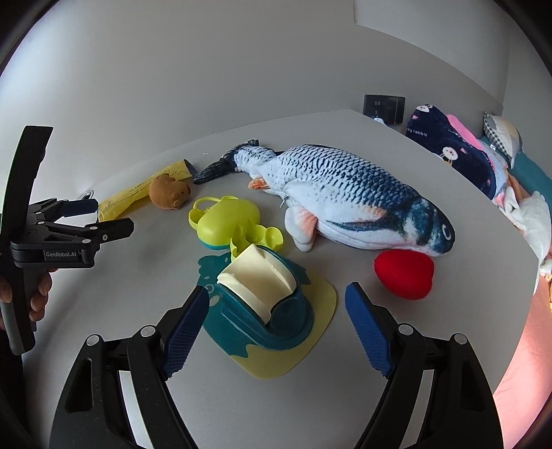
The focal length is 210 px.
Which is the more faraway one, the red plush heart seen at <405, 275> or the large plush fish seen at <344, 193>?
the large plush fish
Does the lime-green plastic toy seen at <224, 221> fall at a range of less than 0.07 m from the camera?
no
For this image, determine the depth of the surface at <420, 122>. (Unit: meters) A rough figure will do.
0.41 m
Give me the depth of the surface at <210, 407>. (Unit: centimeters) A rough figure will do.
9 cm
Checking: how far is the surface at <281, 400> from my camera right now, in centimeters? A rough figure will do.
9 cm
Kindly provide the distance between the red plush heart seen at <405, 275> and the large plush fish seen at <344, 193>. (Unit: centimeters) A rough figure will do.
7 cm
